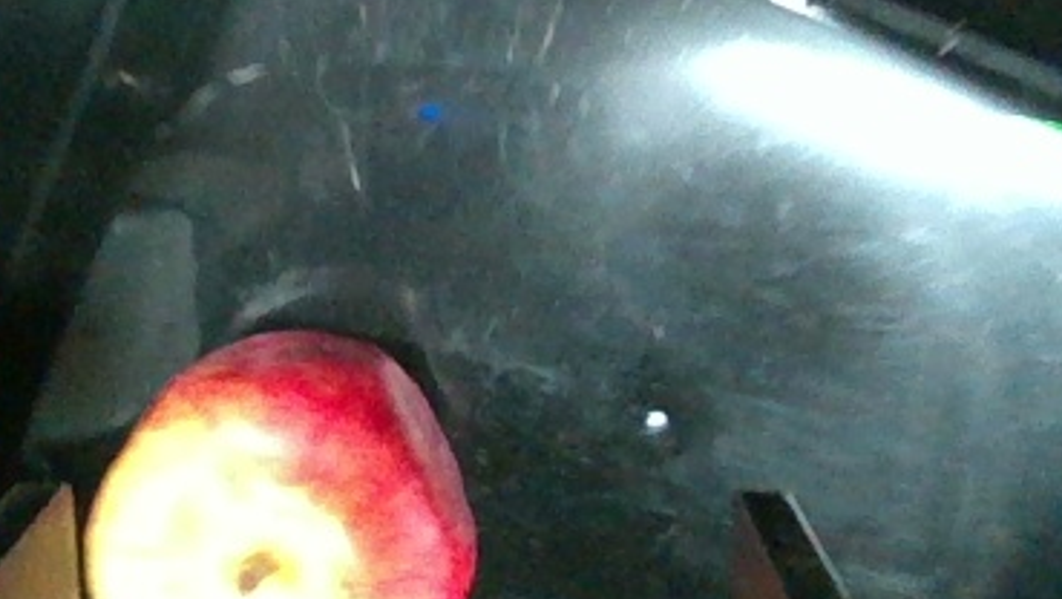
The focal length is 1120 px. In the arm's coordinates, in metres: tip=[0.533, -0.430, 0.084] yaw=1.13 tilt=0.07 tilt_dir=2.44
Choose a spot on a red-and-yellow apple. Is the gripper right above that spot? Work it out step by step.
Red-and-yellow apple: at (277, 537)
Spot straight below the gripper: (410, 490)
Gap right in the picture ≈ -0.023 m
Gap up in the picture ≈ -0.006 m
Picture right, in the arm's axes = (cos(yaw), sin(yaw)) = (cos(1.13), sin(1.13)) = (0.427, 0.904)
Picture up, in the arm's axes = (-sin(yaw), cos(yaw)) = (-0.904, 0.427)
Move = gap right * picture right + gap up * picture up = -0.023 * (0.427, 0.904) + (-0.006) * (-0.904, 0.427) = (-0.004, -0.023) m
New position = tip + move = (0.533, -0.430) + (-0.004, -0.023) = (0.529, -0.453) m
Length of the move = sqrt((-0.004)^2 + (-0.023)^2) = 0.023 m
Lined up (within 0.02 m)? 0.023 >= 0.02, so no
